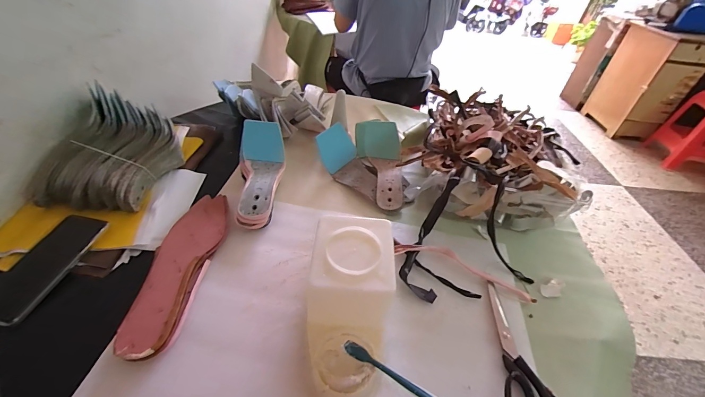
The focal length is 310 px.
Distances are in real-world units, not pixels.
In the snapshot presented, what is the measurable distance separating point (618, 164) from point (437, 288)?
89.21 inches

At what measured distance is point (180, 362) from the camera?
35.9cm

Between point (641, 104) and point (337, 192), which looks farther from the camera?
point (641, 104)

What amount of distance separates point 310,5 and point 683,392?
92.83 inches

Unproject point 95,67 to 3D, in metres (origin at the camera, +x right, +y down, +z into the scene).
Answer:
(-0.513, -0.261, 0.618)

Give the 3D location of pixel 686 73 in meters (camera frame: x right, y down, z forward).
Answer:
(2.059, -0.770, 1.910)

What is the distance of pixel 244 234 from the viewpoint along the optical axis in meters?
0.507

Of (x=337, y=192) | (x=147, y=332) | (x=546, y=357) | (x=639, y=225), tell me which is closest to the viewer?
(x=147, y=332)

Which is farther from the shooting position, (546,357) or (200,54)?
(200,54)

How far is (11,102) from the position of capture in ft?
1.485

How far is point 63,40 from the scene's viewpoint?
50.8 cm

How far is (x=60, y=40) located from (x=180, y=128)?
241mm

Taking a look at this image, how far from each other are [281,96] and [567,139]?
91.58 inches

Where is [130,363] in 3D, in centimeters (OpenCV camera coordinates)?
(-25.1, 18.7, 35.0)

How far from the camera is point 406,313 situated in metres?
0.422

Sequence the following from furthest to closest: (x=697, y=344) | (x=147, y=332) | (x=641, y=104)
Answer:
1. (x=641, y=104)
2. (x=697, y=344)
3. (x=147, y=332)

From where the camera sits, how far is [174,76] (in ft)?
2.948

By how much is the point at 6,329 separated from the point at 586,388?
2.362 feet

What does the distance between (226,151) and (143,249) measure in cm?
28.8

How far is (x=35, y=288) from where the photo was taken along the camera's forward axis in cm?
44.5

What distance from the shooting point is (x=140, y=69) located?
29.91 inches

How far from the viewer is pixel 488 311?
44.0 centimetres

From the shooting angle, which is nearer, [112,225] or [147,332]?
[147,332]
